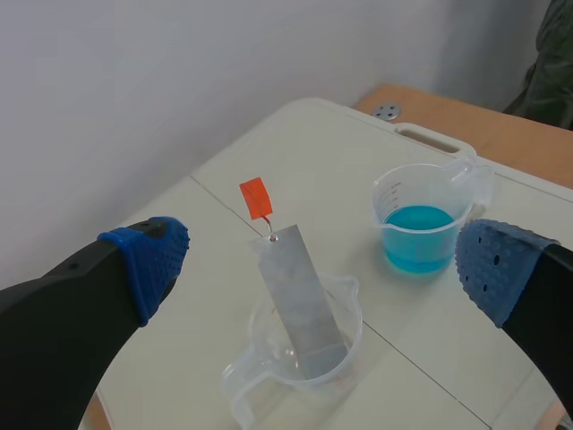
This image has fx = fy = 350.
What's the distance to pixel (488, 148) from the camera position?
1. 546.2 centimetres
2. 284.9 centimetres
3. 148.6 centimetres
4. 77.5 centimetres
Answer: 4
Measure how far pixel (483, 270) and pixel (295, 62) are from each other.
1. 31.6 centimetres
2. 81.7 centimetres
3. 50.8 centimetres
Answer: 2
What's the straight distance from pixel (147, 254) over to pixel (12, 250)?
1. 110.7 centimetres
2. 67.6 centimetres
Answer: 2
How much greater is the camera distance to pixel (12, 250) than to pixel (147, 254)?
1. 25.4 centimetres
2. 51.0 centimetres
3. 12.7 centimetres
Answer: 2
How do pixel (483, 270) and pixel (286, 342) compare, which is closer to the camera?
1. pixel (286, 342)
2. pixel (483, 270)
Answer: 2
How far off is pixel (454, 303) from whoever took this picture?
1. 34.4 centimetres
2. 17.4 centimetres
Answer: 1
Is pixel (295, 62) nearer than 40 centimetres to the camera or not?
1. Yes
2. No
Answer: 2
